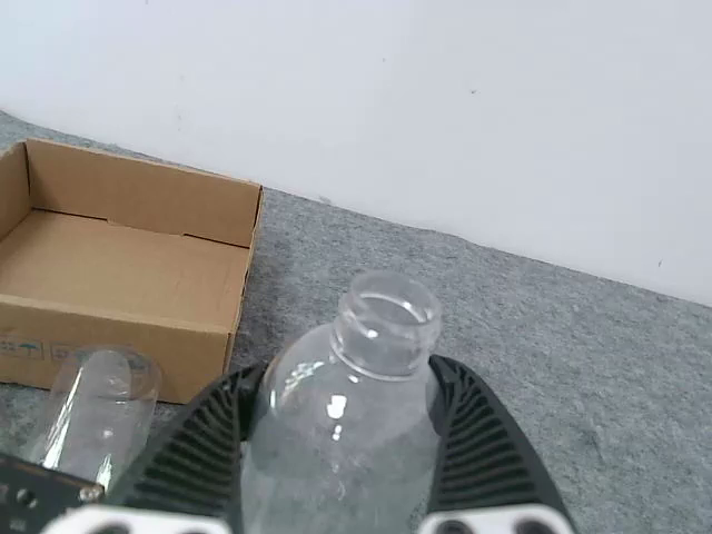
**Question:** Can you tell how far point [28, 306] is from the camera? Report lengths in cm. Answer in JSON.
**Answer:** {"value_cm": 22.4}

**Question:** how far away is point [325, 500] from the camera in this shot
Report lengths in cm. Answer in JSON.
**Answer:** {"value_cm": 11.3}

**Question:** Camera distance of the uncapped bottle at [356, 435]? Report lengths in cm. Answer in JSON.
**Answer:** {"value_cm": 11.0}

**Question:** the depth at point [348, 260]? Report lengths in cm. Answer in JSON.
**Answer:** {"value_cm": 45.8}

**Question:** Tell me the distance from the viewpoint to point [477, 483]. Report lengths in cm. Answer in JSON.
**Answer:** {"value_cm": 8.7}

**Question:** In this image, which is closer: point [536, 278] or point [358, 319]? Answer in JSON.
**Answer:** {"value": "point [358, 319]"}

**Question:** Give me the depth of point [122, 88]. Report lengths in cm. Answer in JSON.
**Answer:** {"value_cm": 48.9}

